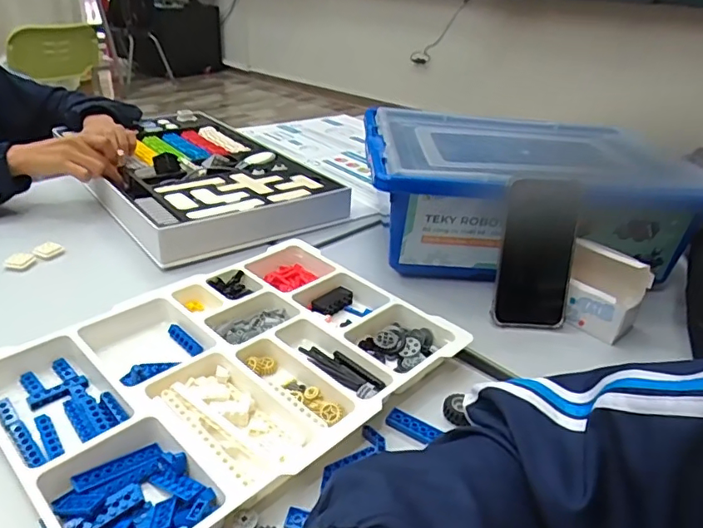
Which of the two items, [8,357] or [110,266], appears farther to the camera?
[110,266]

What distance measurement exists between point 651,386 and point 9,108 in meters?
1.15

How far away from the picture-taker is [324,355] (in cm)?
51.2

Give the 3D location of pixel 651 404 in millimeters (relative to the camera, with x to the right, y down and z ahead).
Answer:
(153, 72, 271)

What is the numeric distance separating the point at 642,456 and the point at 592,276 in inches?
13.45

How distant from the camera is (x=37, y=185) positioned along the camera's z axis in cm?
78.6

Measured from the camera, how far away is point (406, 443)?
0.43 m

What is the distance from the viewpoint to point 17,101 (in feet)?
3.30

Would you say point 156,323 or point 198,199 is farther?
point 198,199

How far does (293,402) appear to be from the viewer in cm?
43.1

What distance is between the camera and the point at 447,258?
64.1 centimetres

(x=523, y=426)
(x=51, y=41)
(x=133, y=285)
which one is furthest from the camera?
(x=51, y=41)

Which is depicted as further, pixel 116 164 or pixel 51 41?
pixel 51 41

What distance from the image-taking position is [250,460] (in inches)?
15.72

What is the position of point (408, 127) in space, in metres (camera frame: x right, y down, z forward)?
(0.083, -0.198, 0.770)

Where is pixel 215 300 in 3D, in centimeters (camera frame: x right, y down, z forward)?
(-14.5, 3.9, 55.6)

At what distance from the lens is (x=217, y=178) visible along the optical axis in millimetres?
791

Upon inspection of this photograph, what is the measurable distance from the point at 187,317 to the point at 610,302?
44.1 centimetres

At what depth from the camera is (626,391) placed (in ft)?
0.95

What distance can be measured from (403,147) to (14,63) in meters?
2.02

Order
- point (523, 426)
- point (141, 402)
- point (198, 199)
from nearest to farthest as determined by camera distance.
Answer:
point (523, 426) < point (141, 402) < point (198, 199)

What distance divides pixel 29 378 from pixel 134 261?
0.755ft

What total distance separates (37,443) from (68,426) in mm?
23
